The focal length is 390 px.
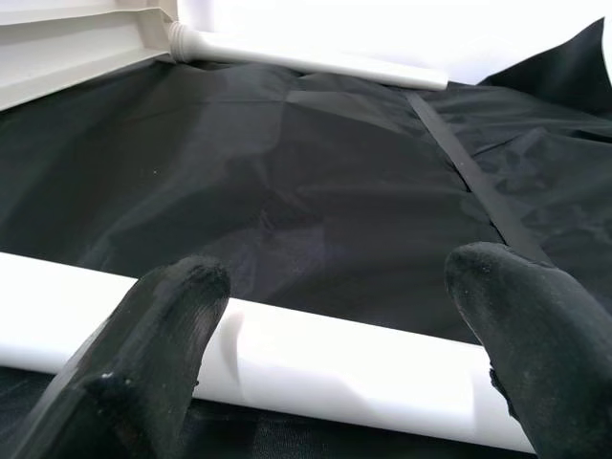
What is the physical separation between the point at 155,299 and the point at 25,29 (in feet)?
1.105

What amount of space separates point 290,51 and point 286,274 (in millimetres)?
455

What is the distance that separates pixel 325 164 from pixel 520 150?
18.5 centimetres

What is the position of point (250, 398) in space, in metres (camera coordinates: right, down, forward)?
(-0.016, 0.054, 0.120)

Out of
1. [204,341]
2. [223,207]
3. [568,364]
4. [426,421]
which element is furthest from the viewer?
[223,207]

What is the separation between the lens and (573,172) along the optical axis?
297mm

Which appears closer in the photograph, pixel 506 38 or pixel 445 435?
pixel 445 435

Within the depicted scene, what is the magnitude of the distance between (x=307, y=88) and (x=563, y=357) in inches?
15.41

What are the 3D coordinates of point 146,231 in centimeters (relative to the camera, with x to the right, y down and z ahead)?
(-7.8, 0.3, 19.2)

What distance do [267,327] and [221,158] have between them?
16.5cm

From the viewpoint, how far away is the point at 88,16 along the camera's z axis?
35.9 centimetres

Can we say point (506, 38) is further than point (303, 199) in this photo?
Yes

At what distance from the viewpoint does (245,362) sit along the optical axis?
0.117m

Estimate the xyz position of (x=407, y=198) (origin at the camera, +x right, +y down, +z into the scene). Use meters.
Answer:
(0.070, -0.018, 0.258)

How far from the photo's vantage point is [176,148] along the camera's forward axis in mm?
265

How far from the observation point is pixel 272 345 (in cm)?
12.0

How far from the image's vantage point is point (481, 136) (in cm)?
37.3

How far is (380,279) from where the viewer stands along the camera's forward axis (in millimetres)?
191

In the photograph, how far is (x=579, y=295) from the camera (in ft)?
0.216

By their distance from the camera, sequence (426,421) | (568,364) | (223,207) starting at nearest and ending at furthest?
(568,364)
(426,421)
(223,207)

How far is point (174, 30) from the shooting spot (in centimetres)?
51.4

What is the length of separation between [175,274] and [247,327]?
0.048 metres

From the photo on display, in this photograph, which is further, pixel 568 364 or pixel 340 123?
pixel 340 123
